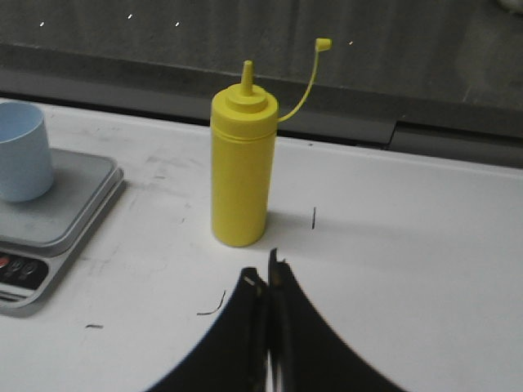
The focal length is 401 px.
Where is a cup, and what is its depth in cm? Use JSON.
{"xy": [22, 151], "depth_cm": 38.5}
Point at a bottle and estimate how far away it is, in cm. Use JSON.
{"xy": [239, 167], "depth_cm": 36.8}
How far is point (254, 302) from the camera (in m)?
0.090
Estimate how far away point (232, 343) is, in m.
0.074
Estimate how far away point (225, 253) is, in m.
0.440
